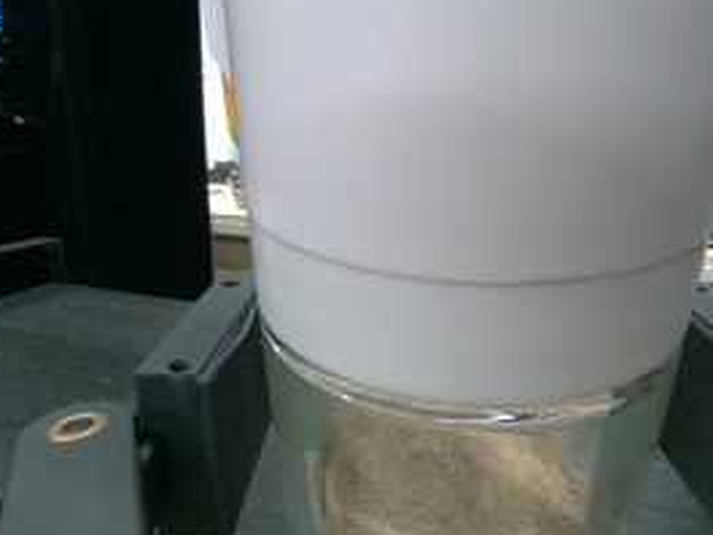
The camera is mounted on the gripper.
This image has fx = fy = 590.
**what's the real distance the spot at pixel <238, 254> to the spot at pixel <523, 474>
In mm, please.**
1806 millimeters.

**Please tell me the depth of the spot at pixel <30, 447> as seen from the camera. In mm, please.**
67 millimeters.

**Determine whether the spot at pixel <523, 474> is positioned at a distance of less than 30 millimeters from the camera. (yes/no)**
No.

